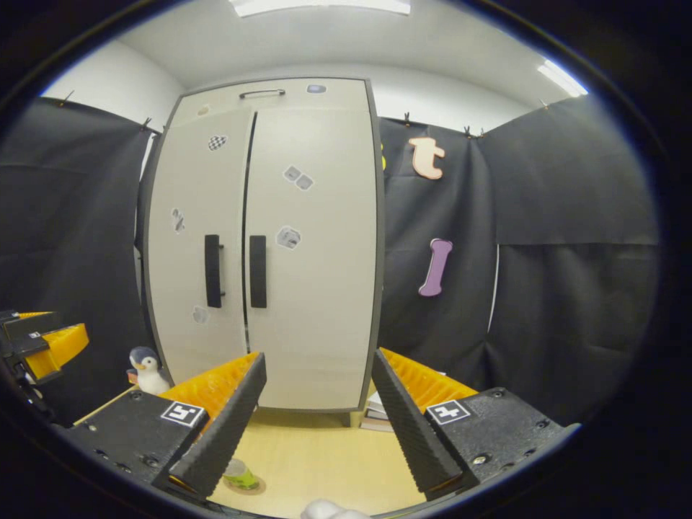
The difference in camera distance, the spot at (429, 339) minus the spot at (281, 363), is 61.0 centimeters.
In the real scene, the spot at (457, 181) and the spot at (281, 363) are separated by 116.1 centimeters, point to point.
The z-distance from the camera to the spot at (457, 181) is 101.9 centimeters.
The distance between the lens and the spot at (442, 210) is 102.0 centimeters.
In this photo, of the spot at (138, 212) and the spot at (193, 182), the one closer to the camera is the spot at (193, 182).
